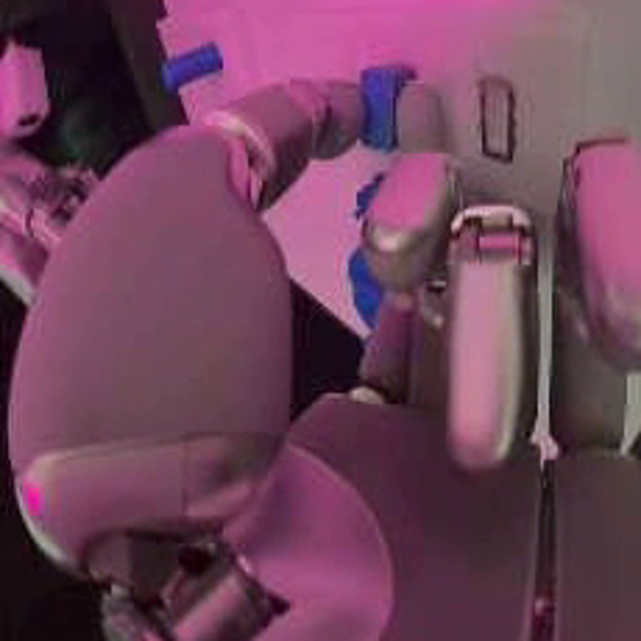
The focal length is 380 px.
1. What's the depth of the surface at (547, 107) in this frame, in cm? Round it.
Around 9 centimetres.
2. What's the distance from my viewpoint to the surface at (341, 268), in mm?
Around 250 millimetres.
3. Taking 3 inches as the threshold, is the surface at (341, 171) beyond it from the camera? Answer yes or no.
Yes.
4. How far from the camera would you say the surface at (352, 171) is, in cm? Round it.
Around 18 centimetres.
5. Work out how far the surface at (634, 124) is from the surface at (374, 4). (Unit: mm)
Around 93 millimetres.
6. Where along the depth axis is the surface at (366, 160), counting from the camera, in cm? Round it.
Around 17 centimetres.
